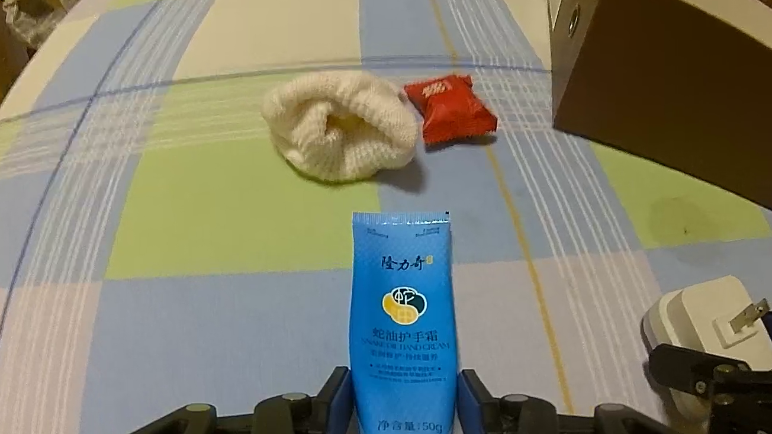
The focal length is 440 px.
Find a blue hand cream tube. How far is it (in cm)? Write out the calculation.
Location: (404, 347)
Edge pixels: (350, 356), (456, 355)
Size in pixels = sqrt((456 - 350)**2 + (356 - 355)**2) = 106 px
Real size ~ 3.8 cm
Distance from the camera = focal length * real size / size in pixels = 440 * 3.8 / 106 = 15.8 cm
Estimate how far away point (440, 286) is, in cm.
17.1
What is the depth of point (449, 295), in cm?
17.1
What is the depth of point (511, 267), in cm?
21.4
